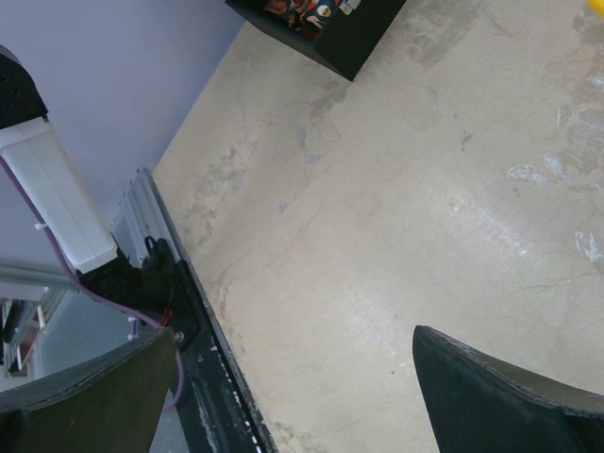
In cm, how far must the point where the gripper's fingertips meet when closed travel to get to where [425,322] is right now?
25.8

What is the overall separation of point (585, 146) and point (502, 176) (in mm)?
63

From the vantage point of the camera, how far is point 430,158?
1.332ft

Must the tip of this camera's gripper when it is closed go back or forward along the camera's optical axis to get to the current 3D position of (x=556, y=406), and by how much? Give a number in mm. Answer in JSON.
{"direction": "back", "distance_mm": 75}

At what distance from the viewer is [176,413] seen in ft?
1.84

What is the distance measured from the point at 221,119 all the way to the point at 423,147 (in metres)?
0.38

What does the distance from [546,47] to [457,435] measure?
371 mm

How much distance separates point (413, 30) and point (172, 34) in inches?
16.19

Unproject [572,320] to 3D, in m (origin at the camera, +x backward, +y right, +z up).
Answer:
(-0.298, 0.198, -0.069)

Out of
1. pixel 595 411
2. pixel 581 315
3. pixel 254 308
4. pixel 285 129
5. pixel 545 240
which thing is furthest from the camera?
pixel 285 129

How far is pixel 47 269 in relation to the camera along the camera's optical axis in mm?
861

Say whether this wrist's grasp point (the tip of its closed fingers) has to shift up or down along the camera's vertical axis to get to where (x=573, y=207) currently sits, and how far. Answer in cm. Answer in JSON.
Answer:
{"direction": "up", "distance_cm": 5.3}

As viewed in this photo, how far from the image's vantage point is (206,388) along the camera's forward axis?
21.12 inches

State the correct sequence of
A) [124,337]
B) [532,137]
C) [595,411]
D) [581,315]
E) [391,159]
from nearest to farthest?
[595,411] → [581,315] → [532,137] → [391,159] → [124,337]

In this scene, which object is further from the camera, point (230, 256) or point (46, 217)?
point (230, 256)

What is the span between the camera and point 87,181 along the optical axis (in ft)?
2.55

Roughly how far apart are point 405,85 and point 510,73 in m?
0.11

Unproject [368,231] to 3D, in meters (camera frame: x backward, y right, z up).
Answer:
(-0.434, 0.070, -0.006)

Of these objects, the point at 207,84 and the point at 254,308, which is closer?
the point at 254,308

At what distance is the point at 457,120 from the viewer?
15.62 inches

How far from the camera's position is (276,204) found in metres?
0.54

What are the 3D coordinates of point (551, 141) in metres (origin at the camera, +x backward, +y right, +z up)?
(-0.337, 0.205, 0.070)

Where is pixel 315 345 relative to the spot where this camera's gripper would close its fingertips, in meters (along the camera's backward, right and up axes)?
(-0.299, 0.019, -0.092)

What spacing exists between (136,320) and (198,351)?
0.604 ft

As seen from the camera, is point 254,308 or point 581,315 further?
point 254,308

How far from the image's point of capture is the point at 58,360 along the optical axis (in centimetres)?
86.5

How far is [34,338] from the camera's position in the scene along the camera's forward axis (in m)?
1.00
